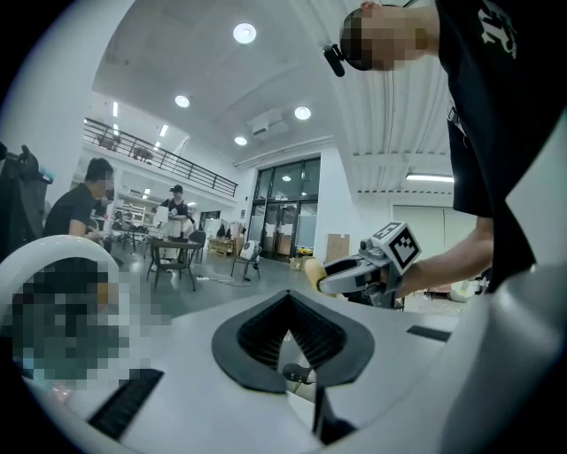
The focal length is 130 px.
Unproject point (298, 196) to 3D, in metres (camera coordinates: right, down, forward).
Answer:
(0.534, -1.176, 5.318)

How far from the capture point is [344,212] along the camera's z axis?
4086 millimetres

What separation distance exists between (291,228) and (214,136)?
5671 mm

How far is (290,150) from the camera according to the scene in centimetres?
531.4

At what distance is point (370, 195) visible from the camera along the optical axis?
3.698 meters

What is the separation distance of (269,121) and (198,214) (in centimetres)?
754.2

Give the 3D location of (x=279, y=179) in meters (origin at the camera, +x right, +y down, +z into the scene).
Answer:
(-0.251, -2.133, 6.013)

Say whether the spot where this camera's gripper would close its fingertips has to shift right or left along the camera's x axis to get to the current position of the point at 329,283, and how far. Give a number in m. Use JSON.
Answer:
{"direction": "right", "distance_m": 0.063}

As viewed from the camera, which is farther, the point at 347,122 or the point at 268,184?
the point at 268,184

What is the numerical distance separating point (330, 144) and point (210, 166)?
5.486 meters

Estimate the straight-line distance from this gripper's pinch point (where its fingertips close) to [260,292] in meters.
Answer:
2.236

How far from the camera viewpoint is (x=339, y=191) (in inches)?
166.97

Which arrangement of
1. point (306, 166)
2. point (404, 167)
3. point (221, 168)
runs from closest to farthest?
1. point (404, 167)
2. point (306, 166)
3. point (221, 168)

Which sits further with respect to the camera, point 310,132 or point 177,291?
point 310,132

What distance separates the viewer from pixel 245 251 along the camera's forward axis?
2594mm

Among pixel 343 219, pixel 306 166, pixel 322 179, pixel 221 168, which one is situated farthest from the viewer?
pixel 221 168

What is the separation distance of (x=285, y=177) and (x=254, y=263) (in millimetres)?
4428

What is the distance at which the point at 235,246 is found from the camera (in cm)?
502.1

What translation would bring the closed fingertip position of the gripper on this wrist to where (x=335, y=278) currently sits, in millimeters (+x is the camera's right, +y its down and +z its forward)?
(72, 32, 87)

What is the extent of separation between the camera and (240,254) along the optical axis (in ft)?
8.635

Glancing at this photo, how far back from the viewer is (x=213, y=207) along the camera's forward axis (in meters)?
7.053

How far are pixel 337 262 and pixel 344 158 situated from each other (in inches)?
93.20

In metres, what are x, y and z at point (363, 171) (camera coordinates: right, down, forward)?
(1.804, -1.236, 2.688)

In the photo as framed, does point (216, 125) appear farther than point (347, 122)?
Yes

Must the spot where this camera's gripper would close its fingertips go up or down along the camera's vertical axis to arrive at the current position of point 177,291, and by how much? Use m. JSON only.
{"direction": "down", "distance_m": 0.815}

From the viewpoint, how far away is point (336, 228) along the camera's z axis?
4.123m

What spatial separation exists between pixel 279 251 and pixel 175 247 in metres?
4.265
